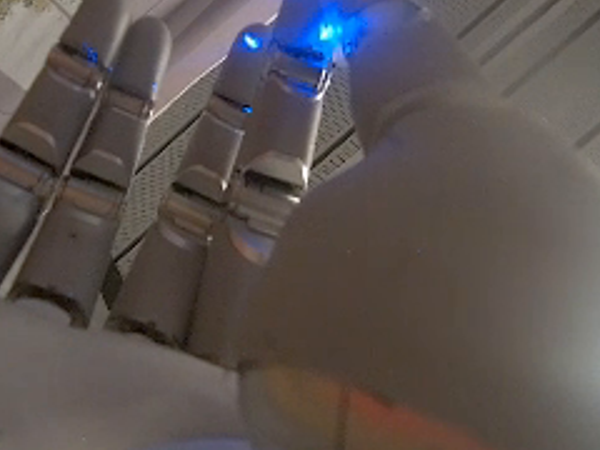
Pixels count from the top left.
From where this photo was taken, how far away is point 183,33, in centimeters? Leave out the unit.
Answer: 80.9
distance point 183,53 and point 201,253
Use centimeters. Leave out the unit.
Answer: 75.1
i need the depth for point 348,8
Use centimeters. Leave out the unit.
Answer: 12.8
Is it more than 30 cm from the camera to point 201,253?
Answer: No
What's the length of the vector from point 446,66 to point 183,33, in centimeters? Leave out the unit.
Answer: 77.4
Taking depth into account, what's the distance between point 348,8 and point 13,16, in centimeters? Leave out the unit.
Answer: 67.7
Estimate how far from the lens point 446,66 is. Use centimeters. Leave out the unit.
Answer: 10.0
